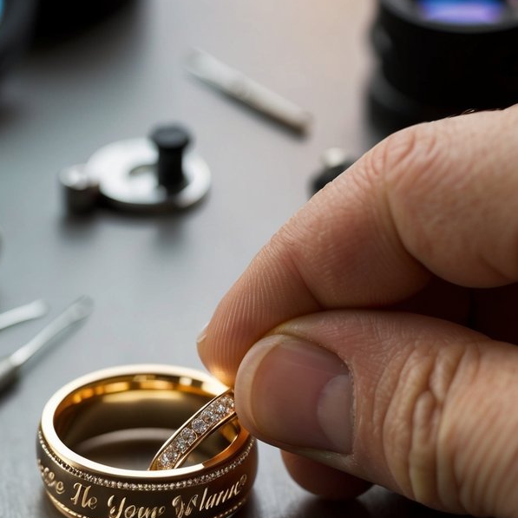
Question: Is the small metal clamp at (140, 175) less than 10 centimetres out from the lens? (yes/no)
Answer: no

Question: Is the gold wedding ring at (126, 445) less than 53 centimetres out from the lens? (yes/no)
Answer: yes

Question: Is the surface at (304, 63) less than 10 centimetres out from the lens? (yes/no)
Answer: no

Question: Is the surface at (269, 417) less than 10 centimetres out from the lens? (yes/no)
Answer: no

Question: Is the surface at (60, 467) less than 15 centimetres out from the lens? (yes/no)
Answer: no

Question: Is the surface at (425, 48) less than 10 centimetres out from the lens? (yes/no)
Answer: no

